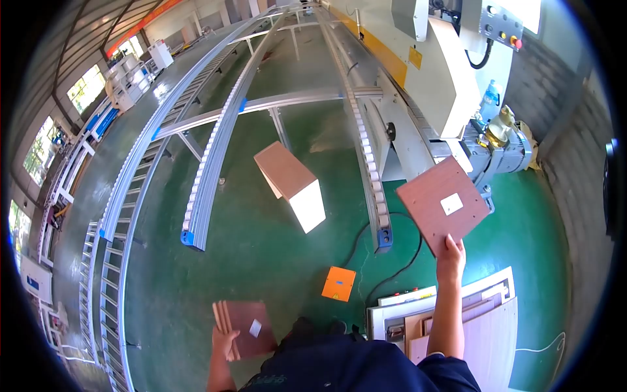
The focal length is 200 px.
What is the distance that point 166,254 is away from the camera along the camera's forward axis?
157.8 centimetres

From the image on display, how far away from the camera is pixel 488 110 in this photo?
62.3 cm

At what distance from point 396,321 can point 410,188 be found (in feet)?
1.63

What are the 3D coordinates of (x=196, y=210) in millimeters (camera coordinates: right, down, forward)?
(-454, 79, 674)

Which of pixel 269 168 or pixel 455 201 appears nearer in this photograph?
pixel 455 201

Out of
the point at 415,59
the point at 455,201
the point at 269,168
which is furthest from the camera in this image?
the point at 269,168

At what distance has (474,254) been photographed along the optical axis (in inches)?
51.95

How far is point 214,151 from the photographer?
839 millimetres

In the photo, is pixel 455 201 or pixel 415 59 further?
pixel 415 59

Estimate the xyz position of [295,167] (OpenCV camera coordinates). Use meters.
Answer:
(-0.113, -0.132, 1.190)

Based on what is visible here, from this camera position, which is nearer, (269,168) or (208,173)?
(208,173)

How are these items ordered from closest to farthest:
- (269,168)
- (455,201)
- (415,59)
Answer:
(455,201)
(415,59)
(269,168)

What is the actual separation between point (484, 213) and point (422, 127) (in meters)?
0.46

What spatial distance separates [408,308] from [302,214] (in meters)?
0.81

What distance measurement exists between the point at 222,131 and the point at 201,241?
55.7 centimetres

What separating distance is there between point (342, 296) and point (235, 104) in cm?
141.4

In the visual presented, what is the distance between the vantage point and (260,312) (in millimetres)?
665

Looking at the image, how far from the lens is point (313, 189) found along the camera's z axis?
1131 millimetres

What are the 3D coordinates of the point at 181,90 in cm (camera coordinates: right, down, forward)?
(-134.7, -100.0, 150.6)

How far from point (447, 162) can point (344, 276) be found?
3.485 feet

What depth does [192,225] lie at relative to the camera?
0.63 meters

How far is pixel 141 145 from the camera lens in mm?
1112

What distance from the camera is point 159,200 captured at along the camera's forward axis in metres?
1.97
